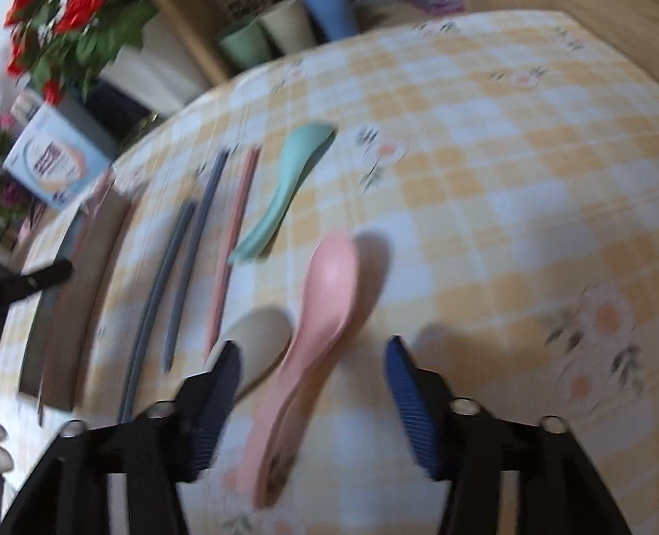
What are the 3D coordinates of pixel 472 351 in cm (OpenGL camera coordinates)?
(6.5, -3.7, -13.1)

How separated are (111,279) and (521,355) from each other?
1.153 ft

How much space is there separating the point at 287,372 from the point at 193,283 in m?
0.115

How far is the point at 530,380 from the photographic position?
0.374ft

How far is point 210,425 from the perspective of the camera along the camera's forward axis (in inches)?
2.98

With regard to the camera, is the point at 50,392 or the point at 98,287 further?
the point at 98,287

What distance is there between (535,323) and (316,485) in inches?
5.01

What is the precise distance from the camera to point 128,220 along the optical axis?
32.1cm

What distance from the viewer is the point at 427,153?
20.1cm

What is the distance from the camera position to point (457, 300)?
0.478 ft

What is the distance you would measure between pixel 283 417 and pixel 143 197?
32.0 cm

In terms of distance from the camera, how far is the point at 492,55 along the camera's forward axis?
0.244 meters

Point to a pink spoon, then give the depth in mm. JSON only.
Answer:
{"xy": [311, 341], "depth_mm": 151}

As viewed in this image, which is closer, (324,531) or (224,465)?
(324,531)

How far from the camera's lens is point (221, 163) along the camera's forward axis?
0.952 feet

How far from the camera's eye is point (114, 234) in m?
0.311

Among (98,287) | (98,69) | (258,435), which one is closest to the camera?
(258,435)

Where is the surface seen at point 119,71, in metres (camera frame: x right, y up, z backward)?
(-0.300, 0.289, -0.322)
